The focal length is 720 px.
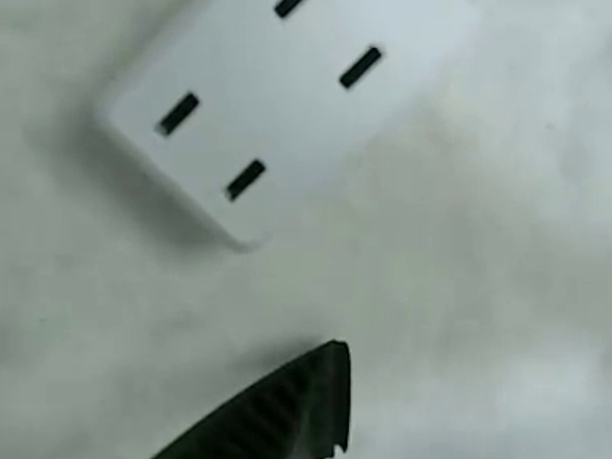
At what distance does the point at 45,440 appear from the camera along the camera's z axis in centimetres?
13.2

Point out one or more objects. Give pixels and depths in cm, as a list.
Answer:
- double outlet block (281, 69): 11.5 cm

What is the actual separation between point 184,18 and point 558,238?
0.228 feet

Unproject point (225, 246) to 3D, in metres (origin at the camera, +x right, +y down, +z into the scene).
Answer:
(-0.014, 0.003, 0.125)

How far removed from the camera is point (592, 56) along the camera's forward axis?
0.115 m

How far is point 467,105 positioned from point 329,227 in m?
0.031

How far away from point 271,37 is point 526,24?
41 mm

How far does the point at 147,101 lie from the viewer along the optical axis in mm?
116

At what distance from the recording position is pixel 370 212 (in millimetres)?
122

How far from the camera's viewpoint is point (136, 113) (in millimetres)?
116

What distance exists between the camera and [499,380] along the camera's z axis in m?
0.122

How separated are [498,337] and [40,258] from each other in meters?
0.079

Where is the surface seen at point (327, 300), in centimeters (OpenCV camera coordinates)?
(0.4, 1.2, 12.4)

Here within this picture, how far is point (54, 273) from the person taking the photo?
12.9 cm

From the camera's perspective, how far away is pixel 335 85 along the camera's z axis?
4.51 inches
